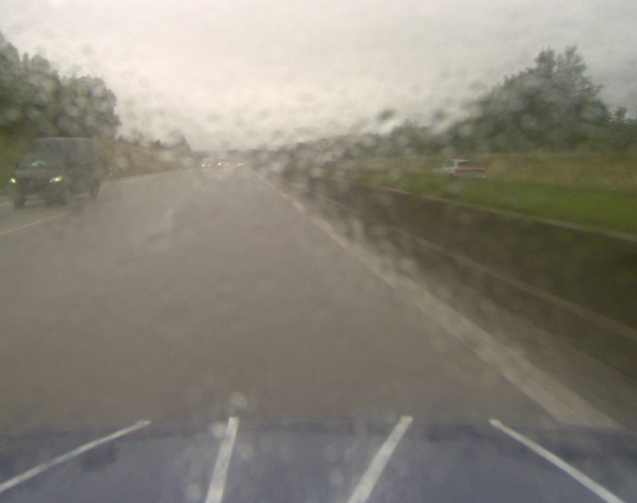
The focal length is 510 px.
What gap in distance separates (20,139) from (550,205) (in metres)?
54.2

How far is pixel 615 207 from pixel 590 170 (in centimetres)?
3796

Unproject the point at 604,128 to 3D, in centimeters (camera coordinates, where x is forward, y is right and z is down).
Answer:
(6023, 3049, -1394)

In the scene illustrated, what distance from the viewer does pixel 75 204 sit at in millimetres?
18604

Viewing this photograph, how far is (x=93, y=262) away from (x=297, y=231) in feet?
15.0

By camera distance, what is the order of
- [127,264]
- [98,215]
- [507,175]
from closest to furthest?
[127,264] < [98,215] < [507,175]

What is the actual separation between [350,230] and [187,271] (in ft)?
15.9

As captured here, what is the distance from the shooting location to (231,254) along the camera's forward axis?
8.72m

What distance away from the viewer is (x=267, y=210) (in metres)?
15.8

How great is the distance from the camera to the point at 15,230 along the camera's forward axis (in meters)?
11.9

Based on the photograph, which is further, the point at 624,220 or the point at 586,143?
the point at 586,143

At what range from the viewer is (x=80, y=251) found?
29.7 ft

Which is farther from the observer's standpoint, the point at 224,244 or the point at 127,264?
the point at 224,244

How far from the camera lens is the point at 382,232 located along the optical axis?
31.9 feet

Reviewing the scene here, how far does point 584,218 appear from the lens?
669 cm

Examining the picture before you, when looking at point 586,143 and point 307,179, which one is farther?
point 586,143

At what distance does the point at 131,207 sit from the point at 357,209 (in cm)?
913

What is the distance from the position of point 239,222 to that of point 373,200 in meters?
4.02

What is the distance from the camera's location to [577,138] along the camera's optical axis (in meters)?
63.7

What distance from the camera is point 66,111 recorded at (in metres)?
60.6

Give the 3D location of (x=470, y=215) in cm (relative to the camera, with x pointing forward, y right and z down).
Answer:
(683, 182, -50)

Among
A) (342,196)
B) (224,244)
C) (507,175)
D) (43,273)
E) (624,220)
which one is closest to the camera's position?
(624,220)

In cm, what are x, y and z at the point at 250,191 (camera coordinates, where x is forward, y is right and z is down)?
(2479, -358, -300)
